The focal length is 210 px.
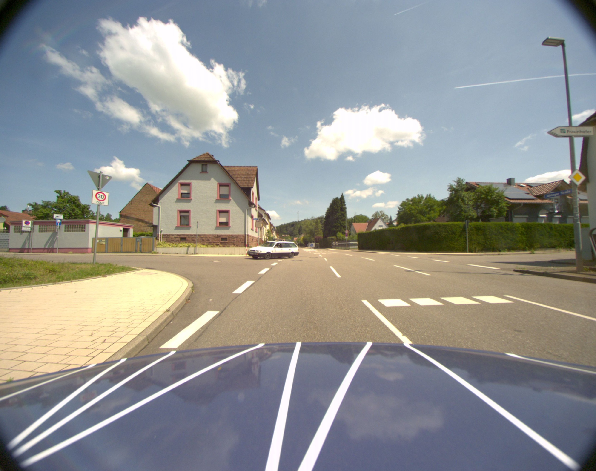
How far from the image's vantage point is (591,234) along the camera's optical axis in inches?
410

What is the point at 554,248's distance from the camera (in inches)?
844

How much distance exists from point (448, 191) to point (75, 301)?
29.5 m

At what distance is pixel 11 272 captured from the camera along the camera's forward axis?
21.4ft

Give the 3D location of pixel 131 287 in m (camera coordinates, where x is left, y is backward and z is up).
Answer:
(5.35, -6.69, -1.57)

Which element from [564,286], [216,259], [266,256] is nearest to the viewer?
[564,286]

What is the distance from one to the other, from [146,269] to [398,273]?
12.5 m

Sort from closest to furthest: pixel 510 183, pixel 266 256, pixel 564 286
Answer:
pixel 564 286 → pixel 266 256 → pixel 510 183

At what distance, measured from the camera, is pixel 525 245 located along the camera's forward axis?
2102cm

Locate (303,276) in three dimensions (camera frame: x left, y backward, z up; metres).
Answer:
(-0.20, -9.51, -1.77)

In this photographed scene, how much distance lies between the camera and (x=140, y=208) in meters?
31.2

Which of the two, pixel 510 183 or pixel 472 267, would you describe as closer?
pixel 472 267

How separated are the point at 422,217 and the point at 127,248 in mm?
68626

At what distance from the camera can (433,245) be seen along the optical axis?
2086 cm

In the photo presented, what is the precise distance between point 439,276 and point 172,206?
78.1ft

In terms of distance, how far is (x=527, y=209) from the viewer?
947 inches

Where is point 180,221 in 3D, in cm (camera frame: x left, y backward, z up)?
(1249, -2199, 168)

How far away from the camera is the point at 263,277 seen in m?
8.89

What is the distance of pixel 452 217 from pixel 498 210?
408cm

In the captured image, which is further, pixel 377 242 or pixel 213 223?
pixel 377 242

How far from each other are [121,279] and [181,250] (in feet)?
43.7

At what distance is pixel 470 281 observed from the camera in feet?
26.1

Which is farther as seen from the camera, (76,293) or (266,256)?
(266,256)
